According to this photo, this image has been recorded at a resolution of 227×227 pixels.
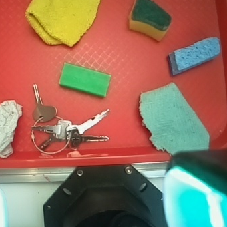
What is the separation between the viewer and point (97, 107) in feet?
0.93

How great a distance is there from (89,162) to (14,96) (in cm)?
12.6

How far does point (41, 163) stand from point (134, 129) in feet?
0.40

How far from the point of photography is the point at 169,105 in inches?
11.05

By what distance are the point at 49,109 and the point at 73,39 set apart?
97 mm

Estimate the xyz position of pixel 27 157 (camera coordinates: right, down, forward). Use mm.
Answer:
(-103, 54, 257)

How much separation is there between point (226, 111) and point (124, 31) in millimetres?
175

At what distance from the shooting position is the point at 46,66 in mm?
278

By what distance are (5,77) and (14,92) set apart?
2.5 centimetres

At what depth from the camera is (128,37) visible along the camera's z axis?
11.64 inches

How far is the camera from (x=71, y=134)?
27.2cm

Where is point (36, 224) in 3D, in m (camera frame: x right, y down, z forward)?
(-0.097, 0.143, 0.271)

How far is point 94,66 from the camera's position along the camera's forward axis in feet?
0.94

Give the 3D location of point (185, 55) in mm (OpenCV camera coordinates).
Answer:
(91, -74, 286)

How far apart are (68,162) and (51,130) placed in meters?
0.04

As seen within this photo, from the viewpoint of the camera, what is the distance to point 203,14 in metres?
0.31

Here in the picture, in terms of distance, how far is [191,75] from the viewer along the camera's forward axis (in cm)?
30.4

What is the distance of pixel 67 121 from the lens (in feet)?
0.90
